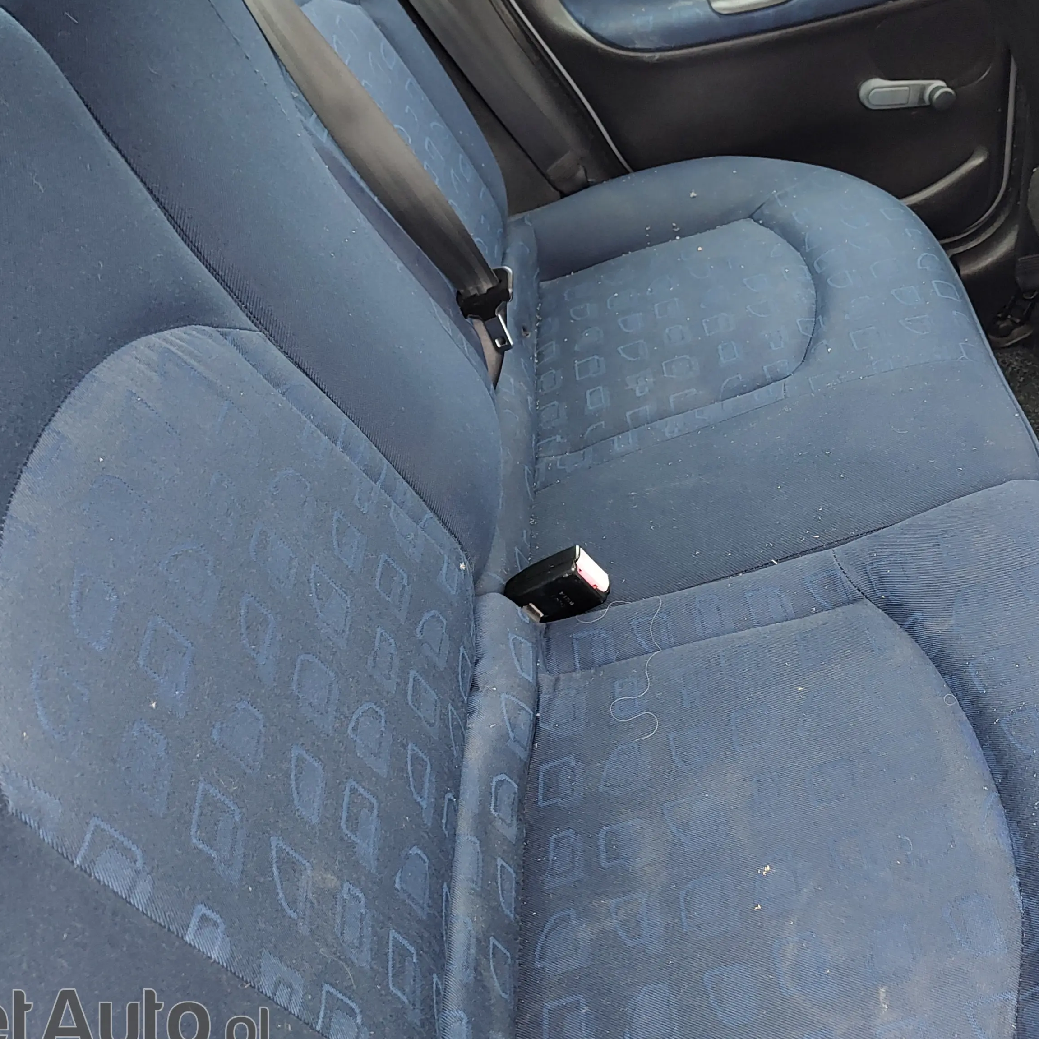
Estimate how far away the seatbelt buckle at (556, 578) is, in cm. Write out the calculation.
Endpoints: (516, 604), (599, 565)
Actual size ≈ 7.5 cm
Size in the image = √((599 - 516)² + (604 - 565)²) = 92 px
Focal length ≈ 1150 px
Depth = focal length · actual size / size in the image = 1150 · 7.5 / 92 = 93.8 cm
